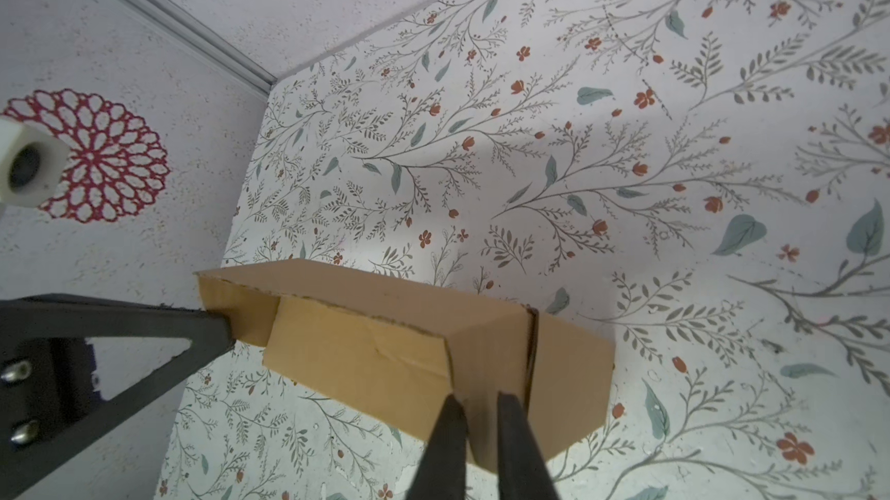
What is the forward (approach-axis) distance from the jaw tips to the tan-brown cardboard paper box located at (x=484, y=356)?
0.4 in.
